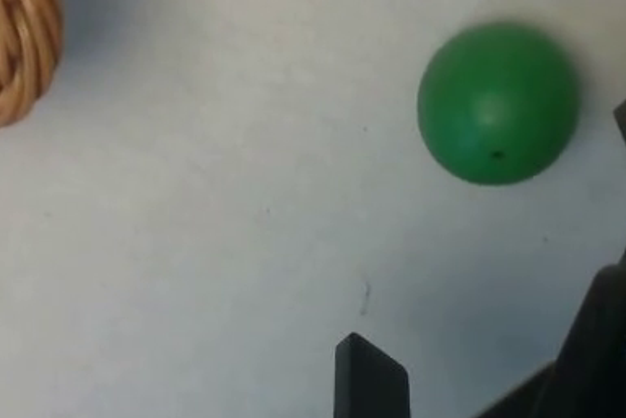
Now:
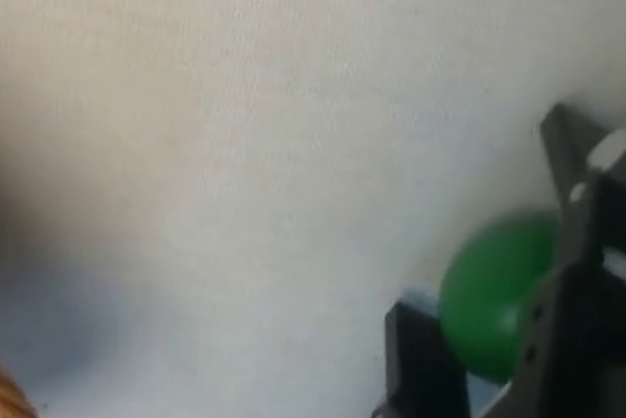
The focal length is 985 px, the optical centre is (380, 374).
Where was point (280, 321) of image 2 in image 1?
[293, 60]
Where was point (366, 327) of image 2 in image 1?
[372, 94]
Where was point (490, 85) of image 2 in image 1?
out of view
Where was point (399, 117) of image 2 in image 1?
out of view
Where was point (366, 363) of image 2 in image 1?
[360, 134]
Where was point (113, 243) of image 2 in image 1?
out of view
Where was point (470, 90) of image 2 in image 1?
out of view
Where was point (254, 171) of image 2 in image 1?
out of view
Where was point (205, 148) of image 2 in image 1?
out of view
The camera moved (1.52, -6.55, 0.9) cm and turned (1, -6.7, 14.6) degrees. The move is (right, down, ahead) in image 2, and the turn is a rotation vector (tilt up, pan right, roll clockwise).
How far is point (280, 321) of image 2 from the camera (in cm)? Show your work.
Same point in image 1: (293, 60)
Lens distortion: small
With the camera's turn undone = (293, 60) rotated by (-1, 6.7, -14.6) degrees = (334, 98)
Disparity in y = 98 − 321 = -223 px
Pixels from centre = 98 − 374 = -276 px
Depth = (focal length × move down − pixels from centre × move ahead) ÷ disparity = (985 × (-6.55) − (-276) × 0.9) ÷ (-223) = (-6451.75 − (-248.4)) ÷ (-223) = -6203.35 ÷ (-223) = 27.8 cm
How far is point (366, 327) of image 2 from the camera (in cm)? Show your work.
Same point in image 1: (372, 94)
Lens distortion: small
With the camera's turn undone = (372, 94) rotated by (-1, 6.7, -14.6) degrees = (418, 108)
Disparity in y = 108 − 327 = -219 px
Pixels from centre = 108 − 374 = -266 px
Depth = (focal length × move down − pixels from centre × move ahead) ÷ disparity = (985 × (-6.55) − (-266) × 0.9) ÷ (-219) = (-6451.75 − (-239.4)) ÷ (-219) = -6212.35 ÷ (-219) = 28.4 cm
